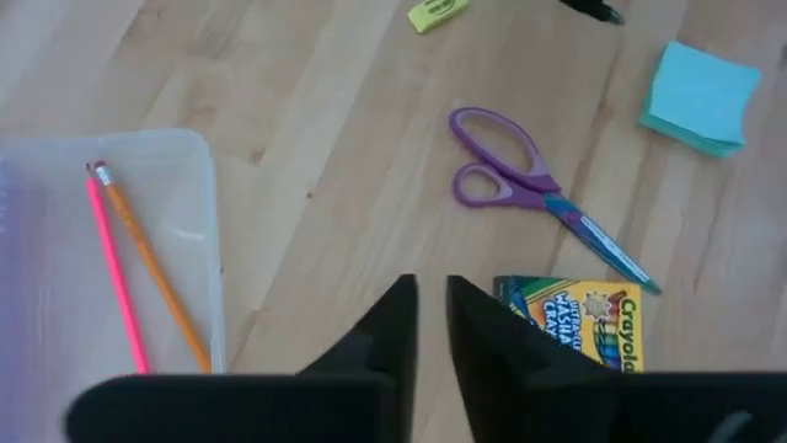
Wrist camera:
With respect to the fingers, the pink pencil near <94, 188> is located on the left.
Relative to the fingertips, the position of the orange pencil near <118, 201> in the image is higher.
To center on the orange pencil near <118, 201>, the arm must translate left.
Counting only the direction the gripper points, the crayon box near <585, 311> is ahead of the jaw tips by 14 centimetres.
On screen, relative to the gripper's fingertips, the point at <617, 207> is higher.
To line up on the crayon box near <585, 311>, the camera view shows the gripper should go down.
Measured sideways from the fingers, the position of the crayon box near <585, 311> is 12 centimetres to the right.
